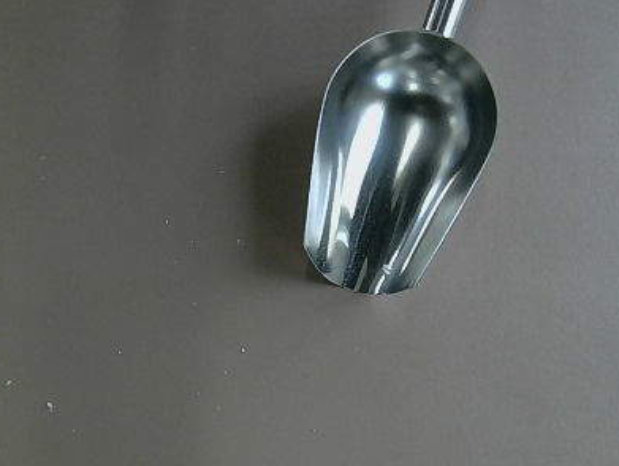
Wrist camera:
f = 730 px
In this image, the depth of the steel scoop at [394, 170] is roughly 40.8 centimetres.
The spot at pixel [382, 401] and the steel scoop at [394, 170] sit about 13.2 centimetres from each other.
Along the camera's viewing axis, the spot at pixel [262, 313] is 42.3 centimetres out.
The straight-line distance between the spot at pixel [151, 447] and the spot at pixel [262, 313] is 9.8 centimetres.
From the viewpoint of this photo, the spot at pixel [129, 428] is 41.5 centimetres away.
